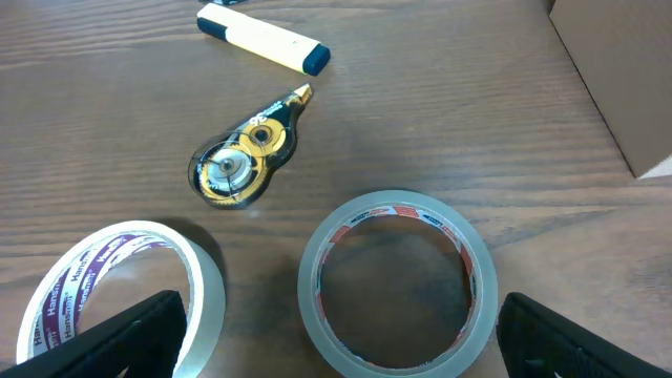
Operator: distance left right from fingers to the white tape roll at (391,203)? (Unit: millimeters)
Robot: right: 28
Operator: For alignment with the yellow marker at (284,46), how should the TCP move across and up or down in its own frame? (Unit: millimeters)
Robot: left: 39; up: 57
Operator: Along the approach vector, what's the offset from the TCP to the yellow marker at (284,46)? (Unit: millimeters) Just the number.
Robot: 192
